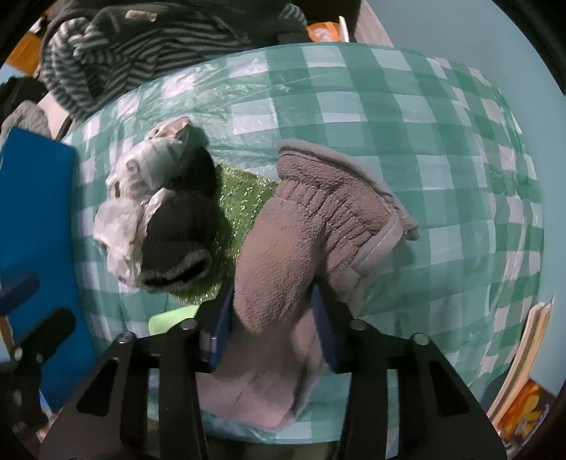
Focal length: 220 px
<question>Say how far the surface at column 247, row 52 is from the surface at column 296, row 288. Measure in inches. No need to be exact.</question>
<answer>8 in.</answer>
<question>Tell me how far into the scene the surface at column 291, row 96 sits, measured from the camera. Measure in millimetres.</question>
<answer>153 mm.</answer>
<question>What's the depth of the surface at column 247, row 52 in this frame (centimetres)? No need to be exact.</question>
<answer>16 cm.</answer>
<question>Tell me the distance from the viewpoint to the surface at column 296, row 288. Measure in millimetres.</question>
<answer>95 mm.</answer>
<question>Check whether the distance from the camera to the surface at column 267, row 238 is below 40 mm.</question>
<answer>No.</answer>
